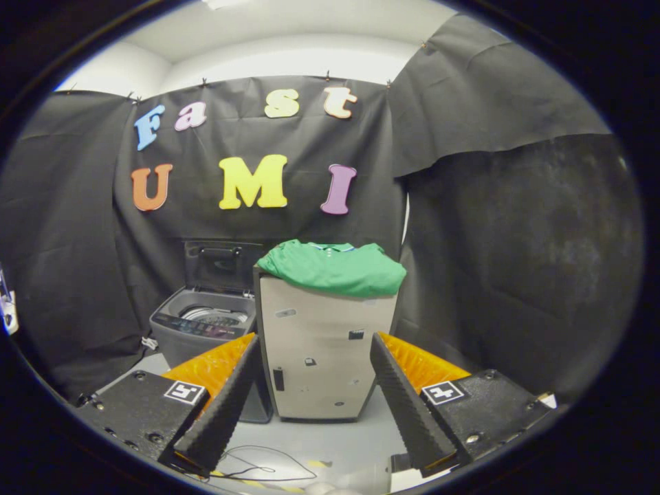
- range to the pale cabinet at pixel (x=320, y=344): 55.7 centimeters
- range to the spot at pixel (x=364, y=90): 95.3 centimeters
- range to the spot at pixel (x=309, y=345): 55.7 centimeters
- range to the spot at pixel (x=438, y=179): 77.2 centimeters
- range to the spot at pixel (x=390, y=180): 105.0 centimeters
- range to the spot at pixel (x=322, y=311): 53.2 centimeters
